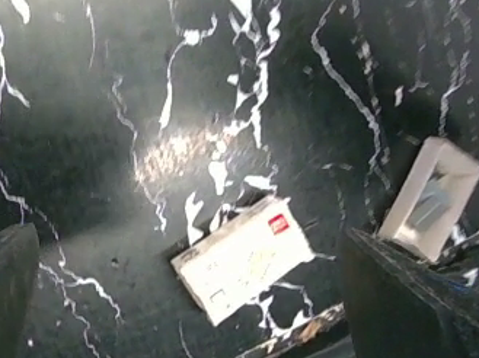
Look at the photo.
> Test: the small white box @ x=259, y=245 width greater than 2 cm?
yes
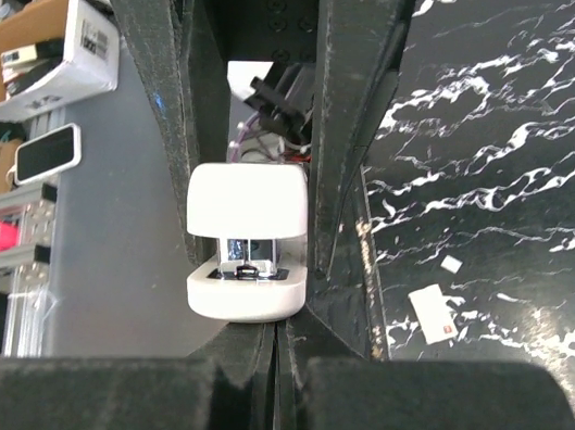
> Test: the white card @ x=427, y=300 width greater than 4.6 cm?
no
